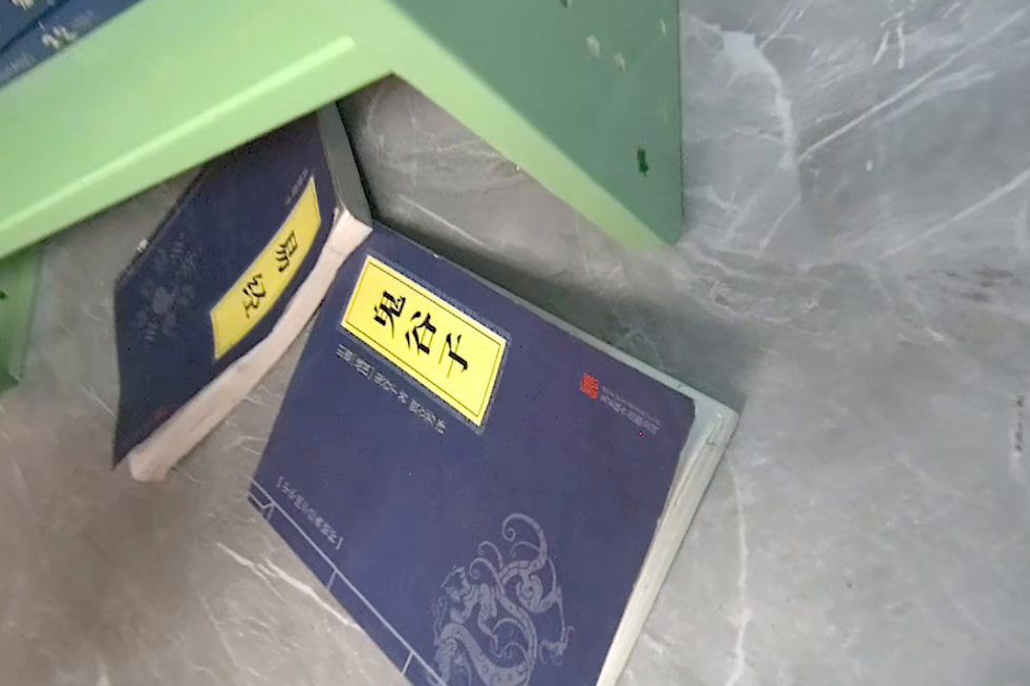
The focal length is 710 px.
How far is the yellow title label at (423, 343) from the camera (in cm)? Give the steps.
Actual span ≈ 3.0 cm
Endpoints: (406, 372), (447, 303)
Apparent span = √((447 - 406)² + (372 - 303)²) = 80 px
Distance from the camera = focal length × actual span / apparent span = 710 × 3.0 / 80 = 26.6 cm
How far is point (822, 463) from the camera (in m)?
0.193
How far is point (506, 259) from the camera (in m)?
0.270
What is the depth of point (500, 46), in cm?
14.6
